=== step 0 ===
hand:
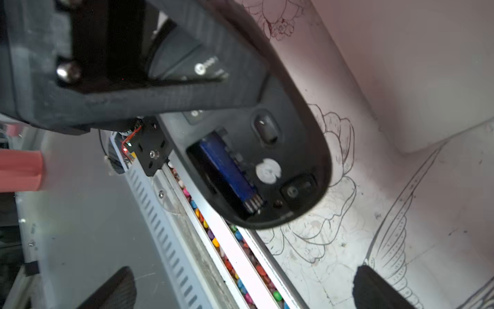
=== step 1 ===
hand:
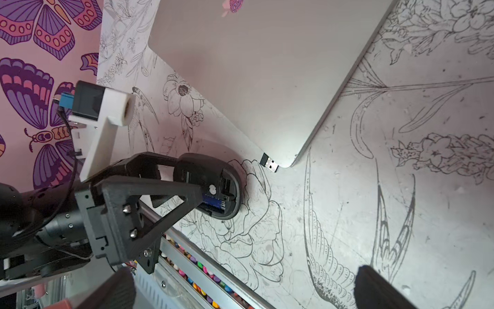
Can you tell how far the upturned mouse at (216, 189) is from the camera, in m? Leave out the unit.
0.250
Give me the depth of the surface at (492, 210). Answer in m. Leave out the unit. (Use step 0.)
0.144
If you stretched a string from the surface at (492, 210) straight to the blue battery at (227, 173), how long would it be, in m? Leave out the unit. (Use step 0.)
0.165
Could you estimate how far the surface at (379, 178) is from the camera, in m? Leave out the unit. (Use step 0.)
0.178
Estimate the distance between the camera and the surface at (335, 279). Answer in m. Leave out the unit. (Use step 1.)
0.205
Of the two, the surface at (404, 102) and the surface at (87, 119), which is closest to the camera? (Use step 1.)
surface at (404, 102)
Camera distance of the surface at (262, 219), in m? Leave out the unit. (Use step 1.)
0.251
